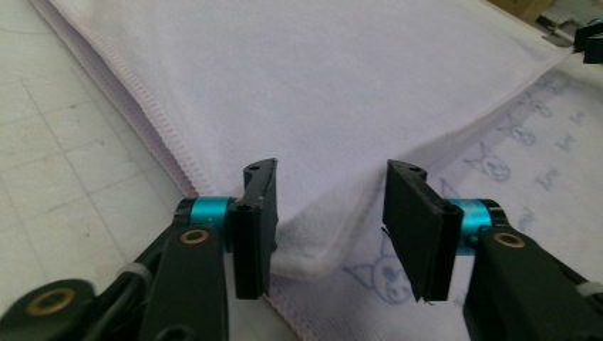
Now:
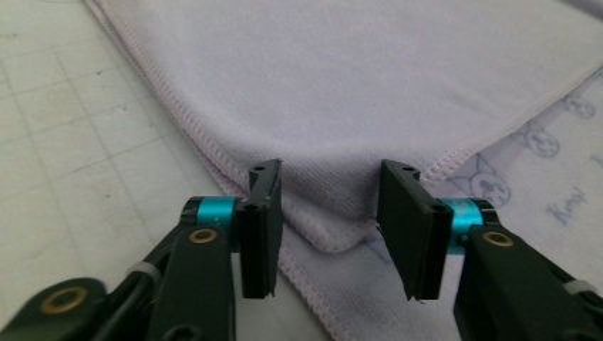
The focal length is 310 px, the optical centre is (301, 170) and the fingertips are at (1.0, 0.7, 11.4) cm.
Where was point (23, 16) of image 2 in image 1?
out of view
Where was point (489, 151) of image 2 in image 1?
[453, 178]
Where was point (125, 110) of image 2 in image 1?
[103, 144]
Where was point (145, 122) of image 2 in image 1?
[125, 157]
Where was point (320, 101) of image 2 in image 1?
[297, 132]
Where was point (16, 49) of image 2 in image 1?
out of view
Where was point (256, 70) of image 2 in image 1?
[235, 103]
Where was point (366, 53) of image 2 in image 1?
[336, 87]
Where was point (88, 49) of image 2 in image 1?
[61, 81]
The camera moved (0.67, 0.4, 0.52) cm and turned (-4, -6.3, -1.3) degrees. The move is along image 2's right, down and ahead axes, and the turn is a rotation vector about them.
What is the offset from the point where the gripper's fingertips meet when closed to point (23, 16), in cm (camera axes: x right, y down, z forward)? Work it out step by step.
Same point in image 1: out of view, so can't triangulate
Estimated depth ≈ 15.0 cm
Right of the camera ≈ -13.6 cm
Down from the camera ≈ -7.5 cm
From the fingertips = (right, down, depth) - fingertips = (-13.6, -7.5, 15.0) - (1.0, 0.7, 11.4) = (-14.6, -8.2, 3.6) cm
Between the fingers? no
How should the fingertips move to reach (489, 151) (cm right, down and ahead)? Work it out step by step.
Same point in image 1: (453, 178)
Lens distortion: small
Corrected for the turn = (453, 178) rotated by (4, 6.3, 1.3) degrees = (498, 160)
Disparity in x = 498 - 489 = 9 px, too small to triangulate
Estimated depth ≈ 15.3 cm
Right of the camera = (x - centre x) × depth / focal length = (489 - 301) × 15.3 / 310 = 9.3 cm
Down from the camera = (y - centre y) × depth / focal length = (151 - 170) × 15.3 / 310 = -0.9 cm
From the fingertips = (right, down, depth) - fingertips = (9.3, -0.9, 15.3) - (1.0, 0.7, 11.4) = (8.3, -1.6, 3.9) cm
Between the fingers? no
